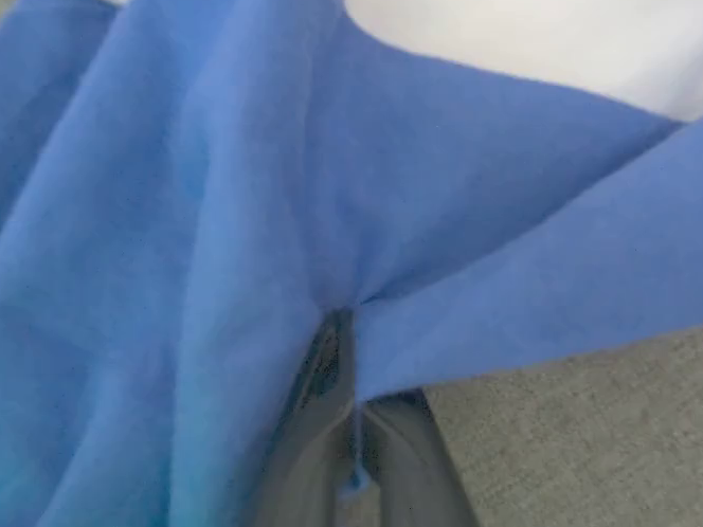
how far the point at (188,186) from the point at (525,160)
A: 0.032 m
B: 0.065 m
B: 0.065 m
Give me the depth of the point at (469,161).
A: 0.171 m
B: 0.035 m
C: 0.059 m
D: 0.101 m
D: 0.101 m
Tell me the distance from the viewpoint to the point at (663,384).
A: 0.031 m
B: 0.056 m
C: 0.181 m
D: 0.101 m
D: 0.101 m
Find the distance between the point at (34,182) and the camera.
A: 0.737 m
B: 0.188 m
C: 0.095 m
D: 0.372 m
C: 0.095 m
